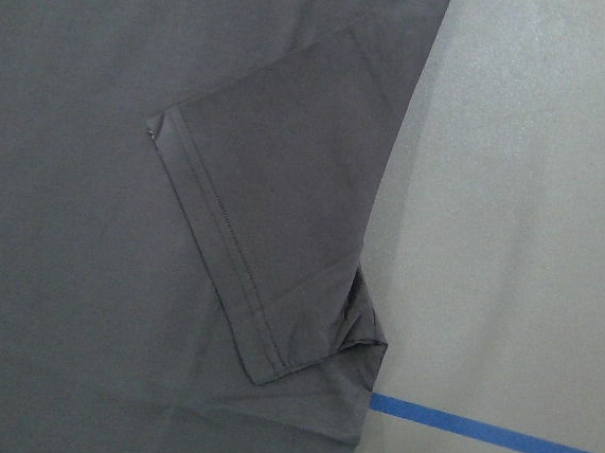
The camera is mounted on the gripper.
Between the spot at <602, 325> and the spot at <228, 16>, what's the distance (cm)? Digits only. 28.9
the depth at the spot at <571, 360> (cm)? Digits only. 27.2
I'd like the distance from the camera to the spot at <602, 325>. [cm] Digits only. 27.1
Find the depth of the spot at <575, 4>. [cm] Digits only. 28.5
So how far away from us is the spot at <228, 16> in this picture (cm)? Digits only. 31.0
